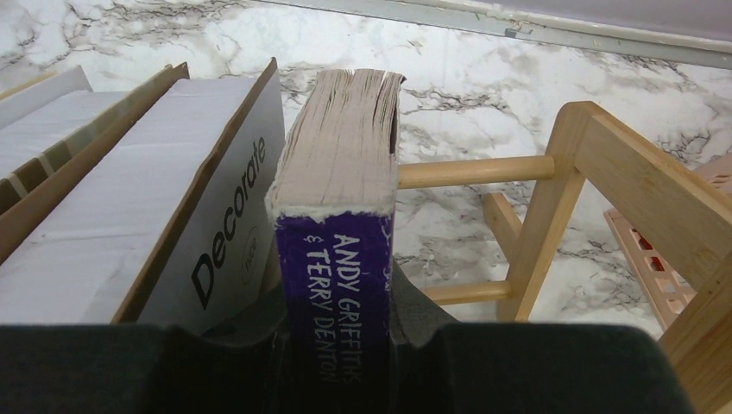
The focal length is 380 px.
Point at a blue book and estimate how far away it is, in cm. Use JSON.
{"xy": [331, 197], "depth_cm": 6.4}
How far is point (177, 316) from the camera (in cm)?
9.6
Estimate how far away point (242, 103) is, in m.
0.142
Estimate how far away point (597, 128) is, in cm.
18.4
